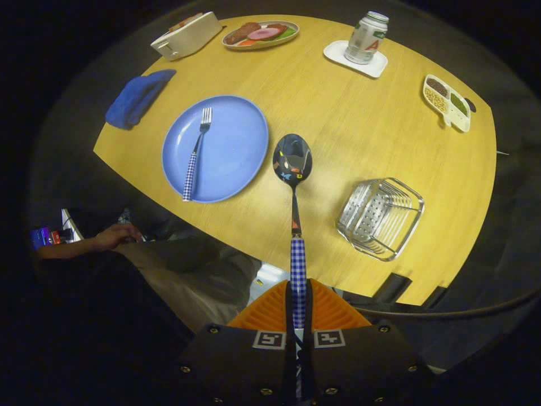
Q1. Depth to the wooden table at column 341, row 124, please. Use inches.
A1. 10.7 inches

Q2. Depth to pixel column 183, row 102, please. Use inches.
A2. 12.7 inches

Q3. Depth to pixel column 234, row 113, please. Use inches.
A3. 11.5 inches

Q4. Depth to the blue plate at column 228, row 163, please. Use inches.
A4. 11.9 inches

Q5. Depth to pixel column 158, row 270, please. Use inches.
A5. 11.3 inches

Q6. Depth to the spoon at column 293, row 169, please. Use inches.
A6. 6.9 inches

